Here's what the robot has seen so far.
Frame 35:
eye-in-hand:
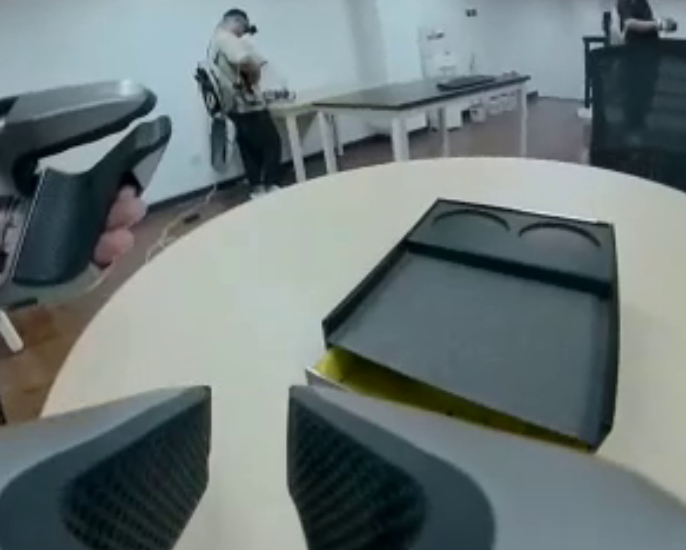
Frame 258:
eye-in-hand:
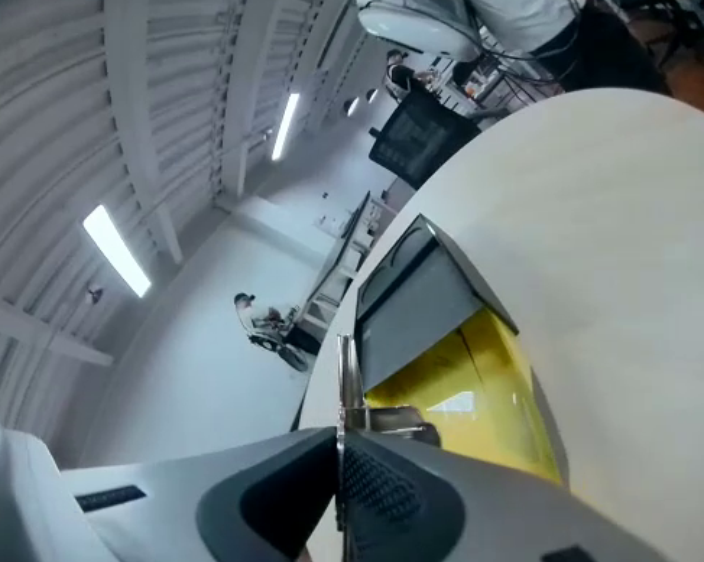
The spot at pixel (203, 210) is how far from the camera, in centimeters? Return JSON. {"result_cm": 315}
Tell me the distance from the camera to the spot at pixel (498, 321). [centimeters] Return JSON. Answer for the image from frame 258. {"result_cm": 18}
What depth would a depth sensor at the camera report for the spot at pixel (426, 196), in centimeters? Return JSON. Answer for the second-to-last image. {"result_cm": 64}
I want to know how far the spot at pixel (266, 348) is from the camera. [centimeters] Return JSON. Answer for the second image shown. {"result_cm": 249}
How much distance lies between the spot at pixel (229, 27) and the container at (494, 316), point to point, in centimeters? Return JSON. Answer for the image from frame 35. {"result_cm": 254}
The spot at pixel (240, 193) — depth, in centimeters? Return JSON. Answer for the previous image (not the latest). {"result_cm": 295}
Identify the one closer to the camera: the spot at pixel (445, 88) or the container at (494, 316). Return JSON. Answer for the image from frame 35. {"result": "container at (494, 316)"}
